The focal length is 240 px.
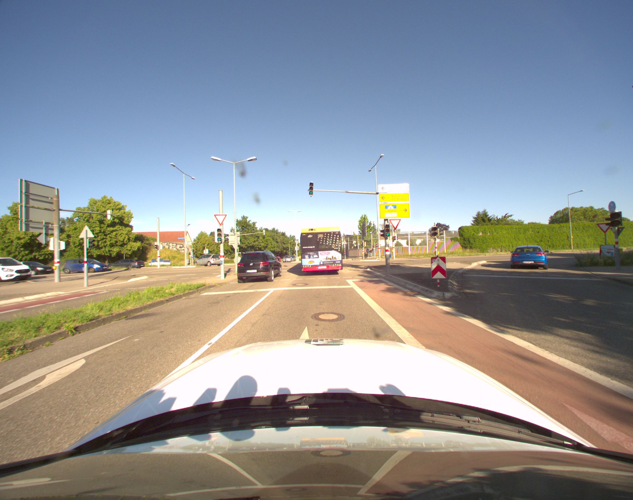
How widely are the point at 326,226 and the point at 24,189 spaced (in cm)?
1994

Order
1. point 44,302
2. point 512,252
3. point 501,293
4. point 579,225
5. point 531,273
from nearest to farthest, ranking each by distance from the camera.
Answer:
1. point 501,293
2. point 44,302
3. point 531,273
4. point 512,252
5. point 579,225

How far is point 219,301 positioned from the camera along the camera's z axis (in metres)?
7.67

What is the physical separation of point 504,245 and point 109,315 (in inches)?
2404

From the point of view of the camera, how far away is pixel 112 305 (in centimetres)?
674

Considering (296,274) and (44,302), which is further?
(296,274)

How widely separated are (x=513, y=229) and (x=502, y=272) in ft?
161

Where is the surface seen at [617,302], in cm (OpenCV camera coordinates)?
(787, 141, 627)

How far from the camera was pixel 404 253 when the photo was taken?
4944 cm

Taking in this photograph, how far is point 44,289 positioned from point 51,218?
21.4 ft

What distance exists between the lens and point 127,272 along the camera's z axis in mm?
24915

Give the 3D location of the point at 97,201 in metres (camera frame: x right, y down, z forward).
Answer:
(-39.05, -8.16, 41.35)

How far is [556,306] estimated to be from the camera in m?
6.02

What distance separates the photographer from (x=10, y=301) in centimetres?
988

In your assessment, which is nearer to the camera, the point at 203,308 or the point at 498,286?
the point at 203,308

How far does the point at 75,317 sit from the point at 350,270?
47.8 feet

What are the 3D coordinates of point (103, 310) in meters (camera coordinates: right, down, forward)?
(-5.71, 1.61, 6.23)

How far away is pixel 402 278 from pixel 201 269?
72.3 ft

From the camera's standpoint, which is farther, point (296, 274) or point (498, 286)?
point (296, 274)

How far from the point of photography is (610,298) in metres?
6.72

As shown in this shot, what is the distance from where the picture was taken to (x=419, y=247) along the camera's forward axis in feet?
162

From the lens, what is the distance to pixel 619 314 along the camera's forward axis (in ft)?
17.3

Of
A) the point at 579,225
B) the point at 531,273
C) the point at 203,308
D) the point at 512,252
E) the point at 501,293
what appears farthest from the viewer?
the point at 579,225
